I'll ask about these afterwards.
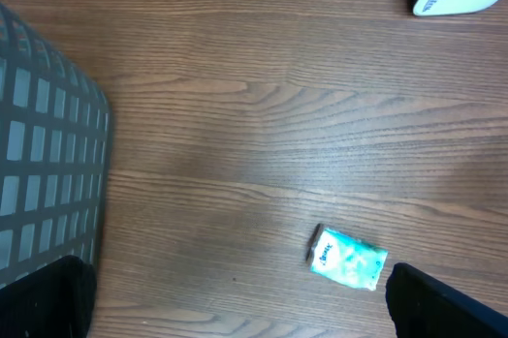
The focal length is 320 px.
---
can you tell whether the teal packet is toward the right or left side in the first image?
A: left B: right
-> B
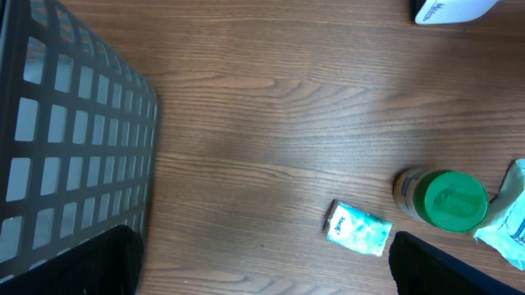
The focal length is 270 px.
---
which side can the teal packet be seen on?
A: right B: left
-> A
